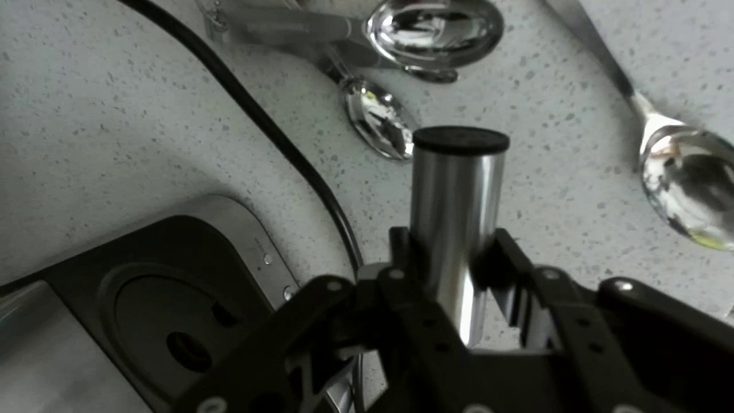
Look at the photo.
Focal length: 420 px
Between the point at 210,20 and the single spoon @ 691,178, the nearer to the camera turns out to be the single spoon @ 691,178.
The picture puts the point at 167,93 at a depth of 0.232 m.
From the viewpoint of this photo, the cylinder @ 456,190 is 0.137 m away.
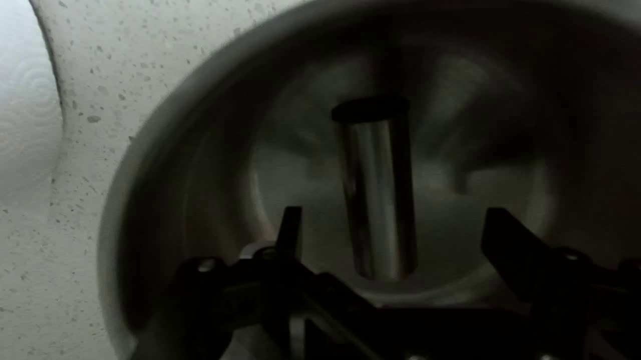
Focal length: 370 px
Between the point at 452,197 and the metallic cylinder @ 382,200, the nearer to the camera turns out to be the metallic cylinder @ 382,200.
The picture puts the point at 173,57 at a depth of 0.172 m.
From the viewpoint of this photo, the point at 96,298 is 0.238 m away.
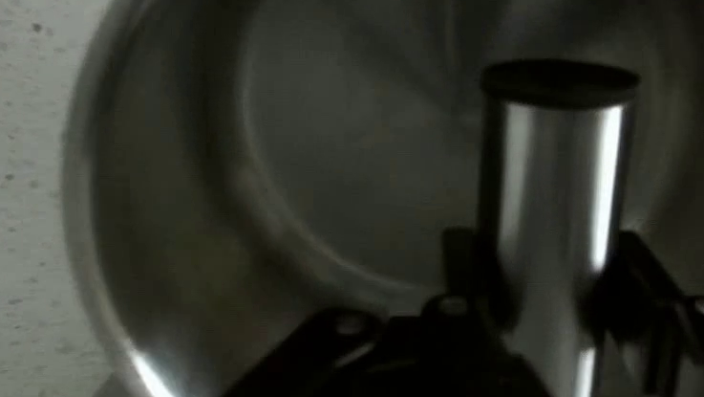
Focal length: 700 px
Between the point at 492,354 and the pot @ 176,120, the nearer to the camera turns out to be the point at 492,354.
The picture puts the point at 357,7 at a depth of 0.220 m.
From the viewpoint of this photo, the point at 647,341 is 0.133 m away.
